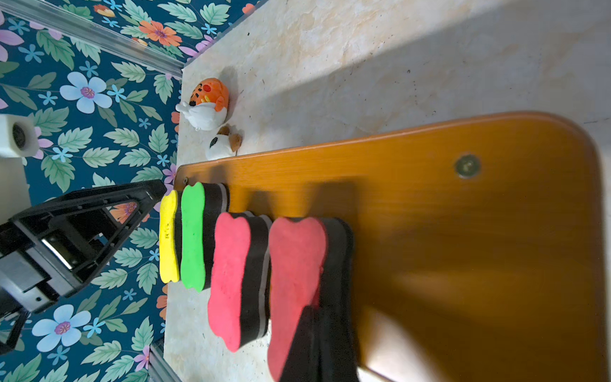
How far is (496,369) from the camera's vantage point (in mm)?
72

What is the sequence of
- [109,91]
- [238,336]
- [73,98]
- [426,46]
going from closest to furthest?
[238,336] → [426,46] → [73,98] → [109,91]

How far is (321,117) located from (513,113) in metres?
0.257

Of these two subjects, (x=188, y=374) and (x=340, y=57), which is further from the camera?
(x=188, y=374)

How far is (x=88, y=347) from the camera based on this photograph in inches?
23.74

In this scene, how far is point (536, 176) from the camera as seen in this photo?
6.7cm

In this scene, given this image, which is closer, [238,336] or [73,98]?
[238,336]

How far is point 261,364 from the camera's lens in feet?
1.216

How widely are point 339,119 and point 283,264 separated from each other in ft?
0.743

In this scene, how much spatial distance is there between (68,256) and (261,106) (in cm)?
30.5

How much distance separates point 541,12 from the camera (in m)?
0.173

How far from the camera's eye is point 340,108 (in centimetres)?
29.4

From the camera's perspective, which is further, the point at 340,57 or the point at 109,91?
the point at 109,91

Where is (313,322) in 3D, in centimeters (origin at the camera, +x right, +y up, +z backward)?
(0.3, -4.3, -8.4)

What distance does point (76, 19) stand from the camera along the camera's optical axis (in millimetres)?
546

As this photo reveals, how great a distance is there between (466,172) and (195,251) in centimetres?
17.2

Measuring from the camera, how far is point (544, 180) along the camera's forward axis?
6.6 centimetres

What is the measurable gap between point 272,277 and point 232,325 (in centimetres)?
4.7

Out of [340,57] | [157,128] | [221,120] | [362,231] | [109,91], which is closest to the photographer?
[362,231]

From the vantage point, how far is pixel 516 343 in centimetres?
6.9

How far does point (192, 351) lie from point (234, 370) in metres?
0.169

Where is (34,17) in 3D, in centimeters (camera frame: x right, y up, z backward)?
(-58.2, 34.8, -51.5)

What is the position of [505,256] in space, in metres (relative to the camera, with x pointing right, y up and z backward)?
(0.061, -0.019, -0.071)
